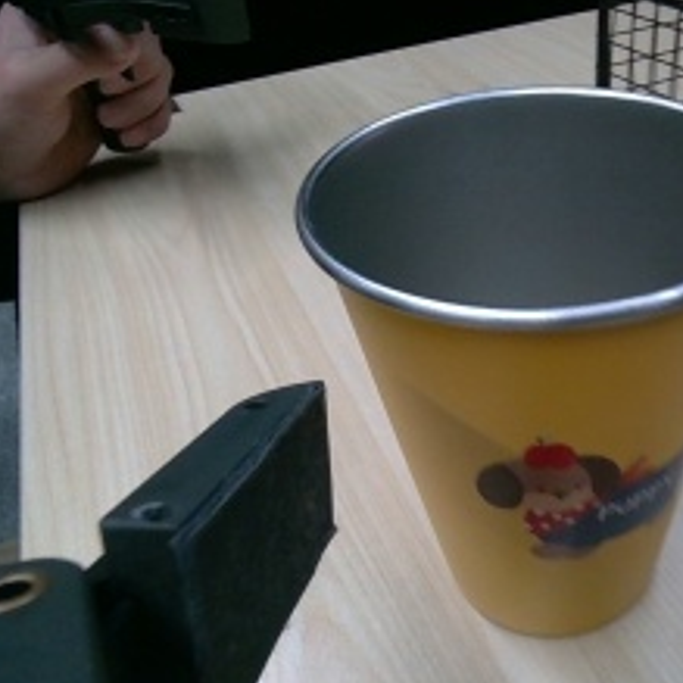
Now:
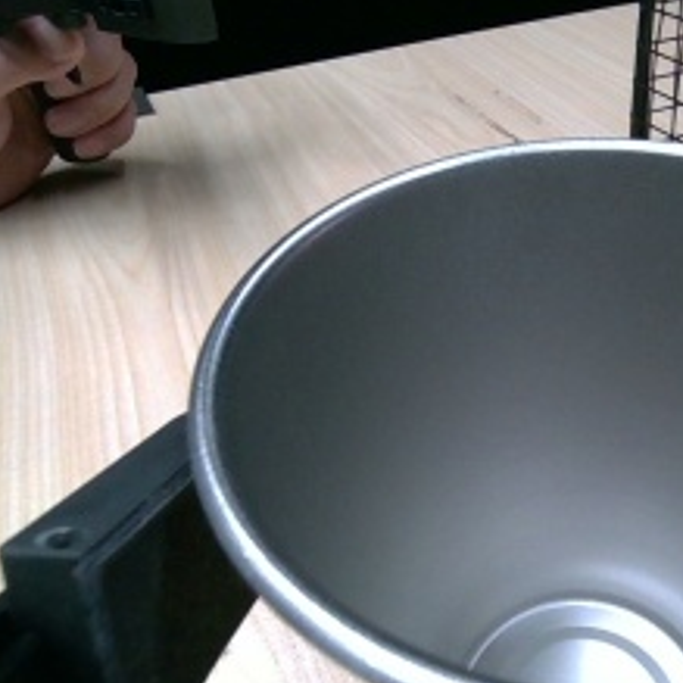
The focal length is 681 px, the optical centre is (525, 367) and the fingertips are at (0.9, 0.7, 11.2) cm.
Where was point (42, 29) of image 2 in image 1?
[105, 34]
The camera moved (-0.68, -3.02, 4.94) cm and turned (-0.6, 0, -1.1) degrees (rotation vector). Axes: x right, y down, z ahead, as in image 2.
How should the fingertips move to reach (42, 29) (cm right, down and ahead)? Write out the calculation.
In image 1: (105, 34)
Lens distortion: small
Without the rotation = (105, 34) rotated by (0.6, 0, 1.1) degrees = (109, 17)
Shift in x = 109 - 42 = 67 px
Pixels from centre = 109 - 525 = -416 px
Depth = (focal length × move right - pixels from centre × move ahead) / shift = (681 × (-0.68) - (-416) × 4.94) / 67 = (-463.08 - (-2055.04)) / 67 = 1591.96 / 67 = 23.8 cm
Right of the camera ≈ -17.1 cm
Down from the camera ≈ -11.9 cm
From the fingertips = (right, down, depth) - fingertips = (-17.1, -11.9, 23.8) - (0.9, 0.7, 11.2) = (-18.0, -12.6, 12.6) cm
Is that point where the fingertips would close? no
